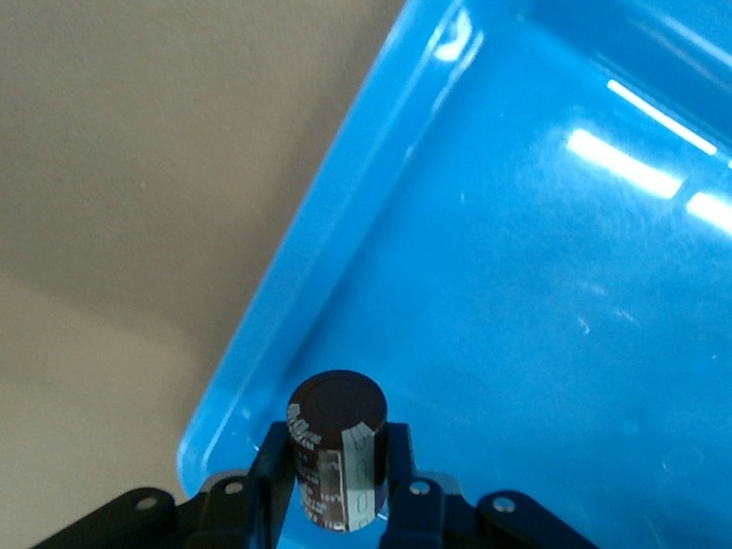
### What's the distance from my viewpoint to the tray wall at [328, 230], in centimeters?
16.2 cm

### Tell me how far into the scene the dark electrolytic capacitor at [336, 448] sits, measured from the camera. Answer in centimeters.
12.9 cm

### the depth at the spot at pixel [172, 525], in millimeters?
109 mm

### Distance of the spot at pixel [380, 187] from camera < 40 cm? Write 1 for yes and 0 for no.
1

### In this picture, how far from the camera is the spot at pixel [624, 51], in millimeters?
151 mm

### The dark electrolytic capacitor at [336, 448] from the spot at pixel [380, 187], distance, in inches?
3.7 in

